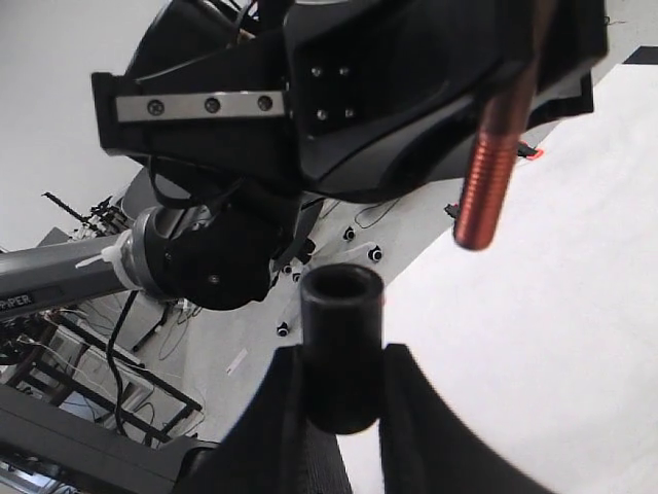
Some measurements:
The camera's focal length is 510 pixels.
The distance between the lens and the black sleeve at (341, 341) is 10.0 cm.
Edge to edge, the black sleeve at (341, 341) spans 1.6 cm.
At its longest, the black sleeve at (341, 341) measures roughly 3.5 cm.
